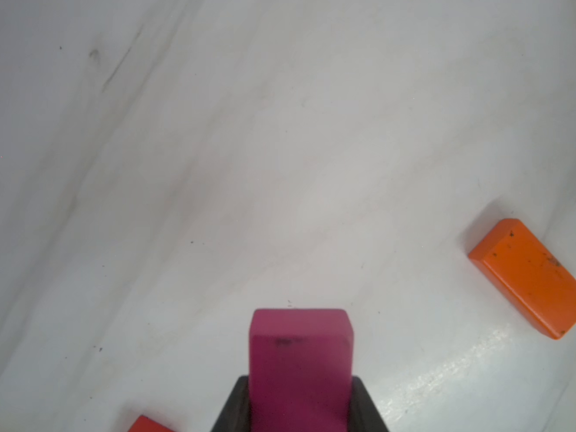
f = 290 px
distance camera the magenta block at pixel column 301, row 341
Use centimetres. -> Approximately 7.6 centimetres
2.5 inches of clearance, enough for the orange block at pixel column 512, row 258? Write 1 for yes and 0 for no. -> 1
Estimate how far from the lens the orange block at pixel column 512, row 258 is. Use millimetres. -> Approximately 156 millimetres
